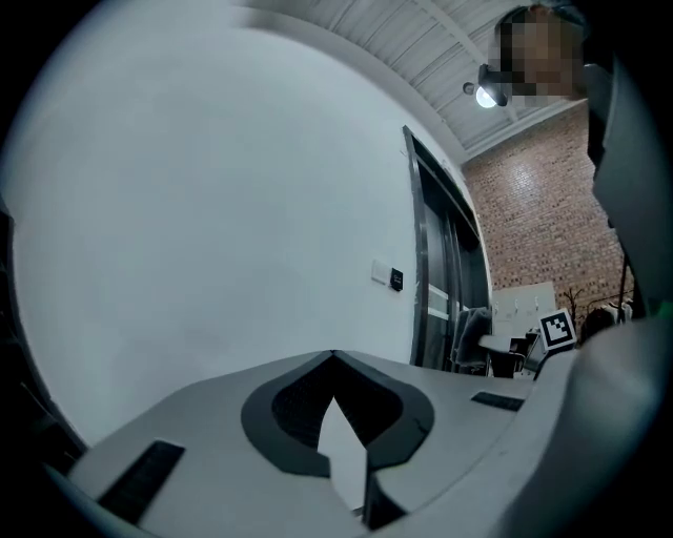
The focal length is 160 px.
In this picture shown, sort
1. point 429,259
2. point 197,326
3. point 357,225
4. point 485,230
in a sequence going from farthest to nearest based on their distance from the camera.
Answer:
point 485,230, point 429,259, point 357,225, point 197,326

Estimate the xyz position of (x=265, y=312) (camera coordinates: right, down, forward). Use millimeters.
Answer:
(-189, 124, 382)

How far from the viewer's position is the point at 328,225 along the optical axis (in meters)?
0.550

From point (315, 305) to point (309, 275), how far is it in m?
0.090

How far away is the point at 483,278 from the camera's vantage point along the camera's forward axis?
1.836 meters

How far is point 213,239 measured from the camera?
1.136 ft

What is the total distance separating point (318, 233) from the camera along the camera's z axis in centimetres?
51.9

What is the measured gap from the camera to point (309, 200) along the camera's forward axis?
20.82 inches

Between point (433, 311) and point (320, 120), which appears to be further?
point (433, 311)

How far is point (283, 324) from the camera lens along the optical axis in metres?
0.399

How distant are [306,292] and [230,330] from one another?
8.86 inches

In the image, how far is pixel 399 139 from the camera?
122.9 cm

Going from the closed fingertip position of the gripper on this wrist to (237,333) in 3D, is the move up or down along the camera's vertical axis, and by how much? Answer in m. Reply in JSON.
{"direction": "down", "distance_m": 0.116}

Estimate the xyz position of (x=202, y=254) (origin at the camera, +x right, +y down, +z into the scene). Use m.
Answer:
(-0.338, -0.025, 0.324)

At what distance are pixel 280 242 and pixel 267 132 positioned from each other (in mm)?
467

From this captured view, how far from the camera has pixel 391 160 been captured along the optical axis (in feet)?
3.198

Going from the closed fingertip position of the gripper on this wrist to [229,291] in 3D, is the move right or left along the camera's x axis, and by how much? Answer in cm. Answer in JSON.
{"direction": "left", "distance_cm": 27.6}

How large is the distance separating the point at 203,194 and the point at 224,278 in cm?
24.7

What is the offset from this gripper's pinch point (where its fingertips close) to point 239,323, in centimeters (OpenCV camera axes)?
(-25.2, 9.1, 23.2)

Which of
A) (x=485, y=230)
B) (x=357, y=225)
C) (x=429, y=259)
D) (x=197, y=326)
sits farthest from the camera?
(x=485, y=230)

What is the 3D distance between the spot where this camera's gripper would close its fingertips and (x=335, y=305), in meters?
0.395

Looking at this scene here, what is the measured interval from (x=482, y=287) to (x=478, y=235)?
90.0 cm

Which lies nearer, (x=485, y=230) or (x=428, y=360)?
(x=428, y=360)

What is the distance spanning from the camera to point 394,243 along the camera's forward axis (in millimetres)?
741

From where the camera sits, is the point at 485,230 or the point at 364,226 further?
the point at 485,230

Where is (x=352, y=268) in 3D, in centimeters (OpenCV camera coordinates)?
(5.2, 1.3, 56.7)

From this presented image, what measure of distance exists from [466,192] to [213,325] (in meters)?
4.222
